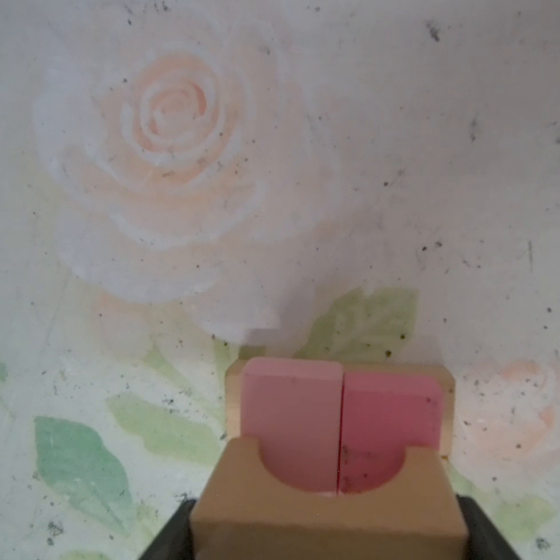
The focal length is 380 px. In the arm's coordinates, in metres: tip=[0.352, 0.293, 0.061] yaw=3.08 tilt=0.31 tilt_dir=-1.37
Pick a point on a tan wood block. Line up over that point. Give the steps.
Tan wood block: at (327, 556)
Going straight down, the gripper lands at: (323, 522)
Gap right in the picture ≈ 0.003 m
Gap up in the picture ≈ 0.008 m (measured parallel to the ground, though from here the point appears below the landing spot)
Picture right, in the arm's axes = (cos(yaw), sin(yaw)) = (cos(3.08), sin(3.08)) = (-0.998, 0.062)
Picture up, in the arm's axes = (-sin(yaw), cos(yaw)) = (-0.062, -0.998)
Move = gap right * picture right + gap up * picture up = 0.003 * (-0.998, 0.062) + 0.008 * (-0.062, -0.998) = (-0.003, -0.008) m
New position = tip + move = (0.352, 0.293) + (-0.003, -0.008) = (0.349, 0.285) m
Distance to move = sqrt((-0.003)^2 + (-0.008)^2) = 0.009 m
Already lined up (within 0.02 m)? 0.009 < 0.02, so yes
